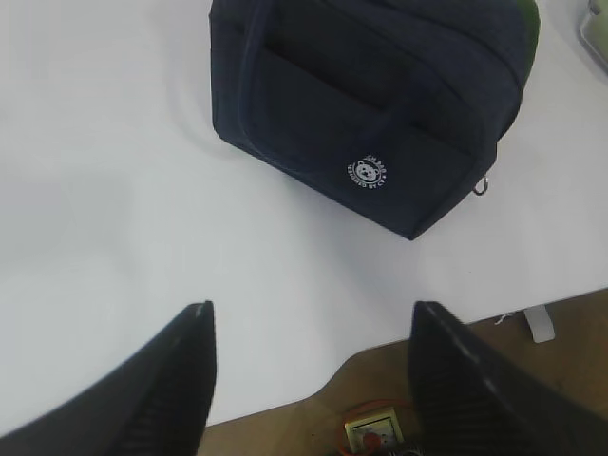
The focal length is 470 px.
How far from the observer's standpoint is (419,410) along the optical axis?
112mm

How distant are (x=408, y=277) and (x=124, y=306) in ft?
0.805

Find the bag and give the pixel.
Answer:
(370,105)

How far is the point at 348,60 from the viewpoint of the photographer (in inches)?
12.86

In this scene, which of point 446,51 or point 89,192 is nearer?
point 446,51

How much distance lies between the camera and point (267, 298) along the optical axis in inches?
15.94

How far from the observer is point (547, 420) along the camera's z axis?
6.8 centimetres

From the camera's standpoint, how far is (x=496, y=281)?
419 mm

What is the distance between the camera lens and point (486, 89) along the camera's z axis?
0.298 m

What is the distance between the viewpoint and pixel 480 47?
0.305m

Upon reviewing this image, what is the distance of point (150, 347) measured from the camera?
0.093 meters

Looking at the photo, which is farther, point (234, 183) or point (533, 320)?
point (533, 320)

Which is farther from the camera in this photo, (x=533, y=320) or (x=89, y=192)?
(x=533, y=320)

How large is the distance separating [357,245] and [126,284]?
0.205 metres

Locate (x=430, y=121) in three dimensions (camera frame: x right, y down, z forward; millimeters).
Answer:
(86, -62, 319)

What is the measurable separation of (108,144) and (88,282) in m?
0.135

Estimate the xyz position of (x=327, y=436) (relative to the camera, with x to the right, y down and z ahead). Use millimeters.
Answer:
(45, 441, 925)

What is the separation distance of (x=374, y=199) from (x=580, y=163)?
0.737 feet
